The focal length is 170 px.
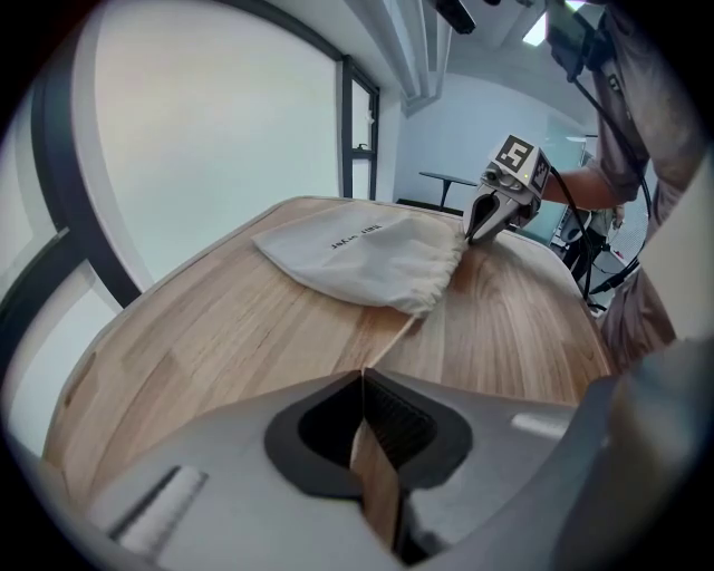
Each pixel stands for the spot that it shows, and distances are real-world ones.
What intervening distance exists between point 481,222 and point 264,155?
96.7 centimetres

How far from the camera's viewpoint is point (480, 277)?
0.682 feet

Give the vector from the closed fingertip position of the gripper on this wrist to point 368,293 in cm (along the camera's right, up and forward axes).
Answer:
(0.1, 4.6, 5.4)

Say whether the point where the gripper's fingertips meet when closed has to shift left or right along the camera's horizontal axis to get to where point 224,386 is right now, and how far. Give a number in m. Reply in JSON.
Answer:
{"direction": "left", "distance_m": 0.116}

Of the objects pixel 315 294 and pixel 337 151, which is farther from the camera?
pixel 337 151

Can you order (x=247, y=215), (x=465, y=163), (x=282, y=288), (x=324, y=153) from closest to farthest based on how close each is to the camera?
(x=282, y=288)
(x=247, y=215)
(x=324, y=153)
(x=465, y=163)

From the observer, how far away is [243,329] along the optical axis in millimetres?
143

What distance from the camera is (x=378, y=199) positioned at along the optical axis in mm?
2204

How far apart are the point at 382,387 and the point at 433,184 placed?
329.6 centimetres

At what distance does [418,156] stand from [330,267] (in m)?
3.184

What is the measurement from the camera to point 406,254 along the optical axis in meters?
0.218

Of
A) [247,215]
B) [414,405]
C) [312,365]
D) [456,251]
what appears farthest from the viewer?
[247,215]

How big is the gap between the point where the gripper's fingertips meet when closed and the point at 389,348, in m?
0.030

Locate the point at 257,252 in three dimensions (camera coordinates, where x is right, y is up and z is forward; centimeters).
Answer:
(-16.6, 5.6, 24.6)

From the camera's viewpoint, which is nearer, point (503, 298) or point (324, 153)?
point (503, 298)

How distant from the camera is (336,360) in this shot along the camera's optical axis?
0.413 ft

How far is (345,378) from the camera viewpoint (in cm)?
9.5

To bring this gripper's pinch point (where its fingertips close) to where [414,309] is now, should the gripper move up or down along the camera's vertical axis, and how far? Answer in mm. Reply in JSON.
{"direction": "up", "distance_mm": 32}

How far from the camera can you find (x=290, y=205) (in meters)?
0.435

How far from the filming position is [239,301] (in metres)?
0.169

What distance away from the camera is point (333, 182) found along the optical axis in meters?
1.328

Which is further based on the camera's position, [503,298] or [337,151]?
[337,151]

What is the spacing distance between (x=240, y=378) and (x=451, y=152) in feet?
11.077

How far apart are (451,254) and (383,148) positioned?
2.307m

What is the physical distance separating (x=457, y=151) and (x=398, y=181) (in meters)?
1.127

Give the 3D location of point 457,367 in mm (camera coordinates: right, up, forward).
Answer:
(81, -67, 119)

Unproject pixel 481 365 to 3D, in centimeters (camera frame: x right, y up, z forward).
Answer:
(10.5, -6.8, 11.8)
